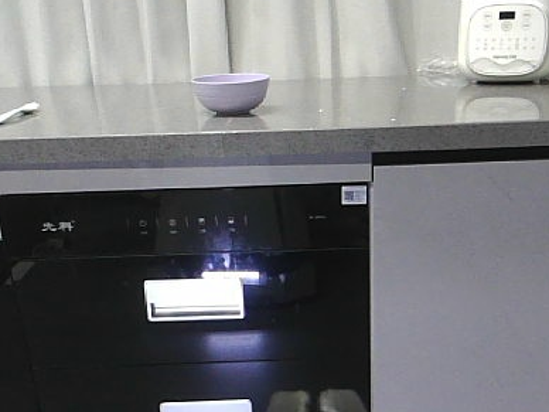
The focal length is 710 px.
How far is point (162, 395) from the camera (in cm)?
126.1
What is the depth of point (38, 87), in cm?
164.1
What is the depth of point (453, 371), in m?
1.241
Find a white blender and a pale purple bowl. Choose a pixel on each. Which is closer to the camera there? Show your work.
White blender: pixel (512, 0), depth ≈ 134.3 cm
Pale purple bowl: pixel (224, 92), depth ≈ 120.4 cm
Comparison: 120.4 < 134.3
Closer: pale purple bowl
